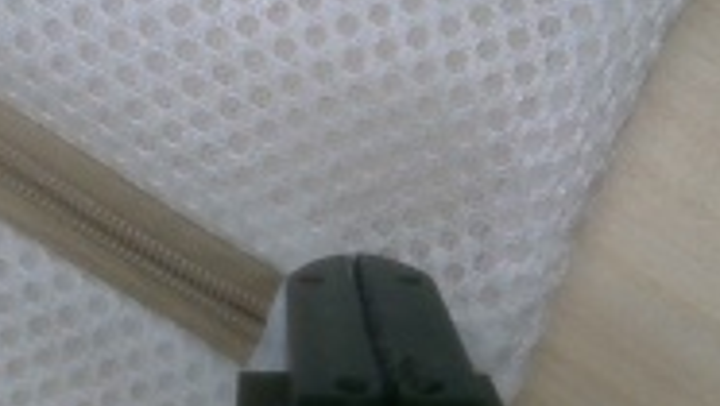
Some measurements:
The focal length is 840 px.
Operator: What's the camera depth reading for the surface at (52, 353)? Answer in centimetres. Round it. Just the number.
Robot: 9
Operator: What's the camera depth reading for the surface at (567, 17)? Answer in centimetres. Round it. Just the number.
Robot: 11
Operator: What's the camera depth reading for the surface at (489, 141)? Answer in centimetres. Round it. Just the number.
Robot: 11
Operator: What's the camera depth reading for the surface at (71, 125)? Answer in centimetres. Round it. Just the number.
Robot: 10
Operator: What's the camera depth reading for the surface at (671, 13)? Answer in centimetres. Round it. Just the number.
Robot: 12
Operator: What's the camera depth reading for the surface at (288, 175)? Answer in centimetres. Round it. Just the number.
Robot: 10
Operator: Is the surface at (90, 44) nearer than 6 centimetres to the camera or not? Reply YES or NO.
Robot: NO
